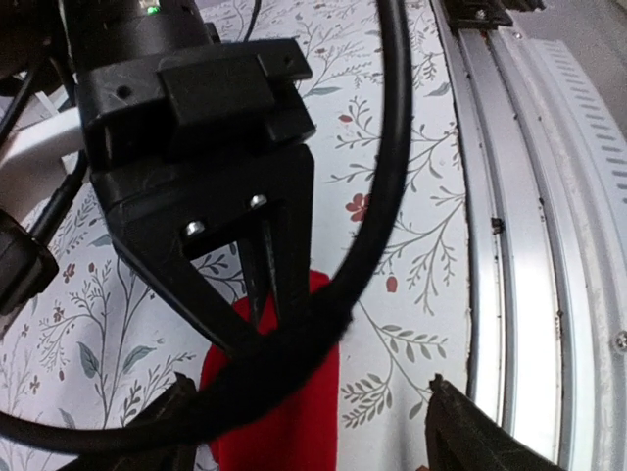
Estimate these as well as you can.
If the gripper must avoid moving toward the metal rail at (529,246), should it shift left or right in the camera image?
Left

Looking from the bottom of the picture upward, is the metal rail at (529,246) seen later than the strip at (289,436)?
Yes

In the camera image, which way does the gripper travel when it goes straight from the strip at (289,436) over to the metal rail at (529,246): right or left?
Right

